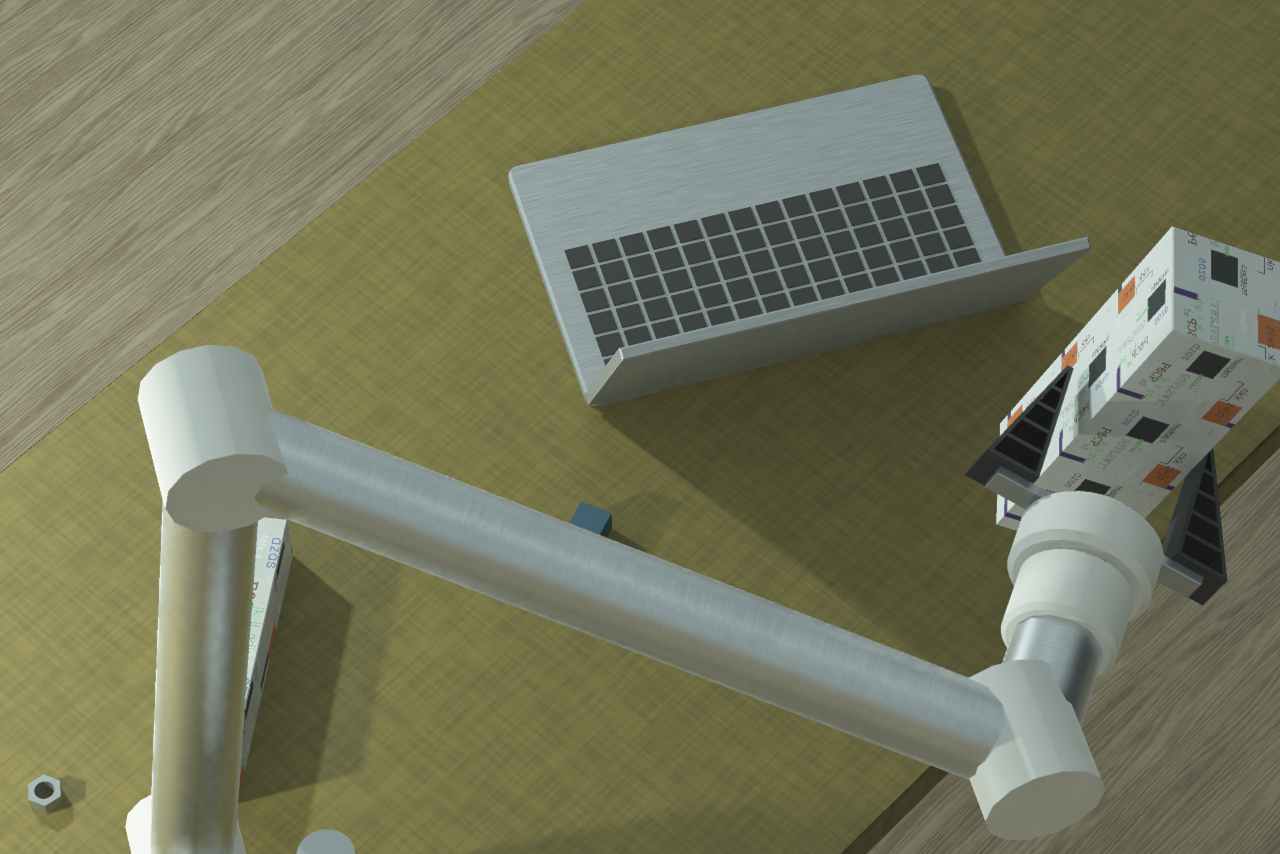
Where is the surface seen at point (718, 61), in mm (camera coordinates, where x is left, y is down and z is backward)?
(-55, -254, -2711)

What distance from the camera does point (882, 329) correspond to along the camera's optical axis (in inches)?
99.72

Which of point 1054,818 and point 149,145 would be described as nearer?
point 1054,818

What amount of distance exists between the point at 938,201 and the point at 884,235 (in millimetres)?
47

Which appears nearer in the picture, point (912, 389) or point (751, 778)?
point (751, 778)

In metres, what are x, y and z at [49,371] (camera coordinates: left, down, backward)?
(0.514, -0.048, -3.389)

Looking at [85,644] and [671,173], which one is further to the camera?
[671,173]

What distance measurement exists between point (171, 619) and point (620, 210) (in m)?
0.70

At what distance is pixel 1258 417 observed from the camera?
252.9cm

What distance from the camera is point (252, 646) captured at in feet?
7.83

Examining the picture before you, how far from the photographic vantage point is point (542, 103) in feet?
8.83

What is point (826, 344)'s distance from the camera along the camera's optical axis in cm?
253.6

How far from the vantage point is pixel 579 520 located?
2465 mm

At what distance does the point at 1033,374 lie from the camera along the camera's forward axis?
8.369ft

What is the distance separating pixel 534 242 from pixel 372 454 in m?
0.71

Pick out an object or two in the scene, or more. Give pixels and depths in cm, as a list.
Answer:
- laptop (767, 239): 260.4 cm

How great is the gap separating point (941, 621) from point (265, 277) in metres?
0.52

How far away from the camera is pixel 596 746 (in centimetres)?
238.9
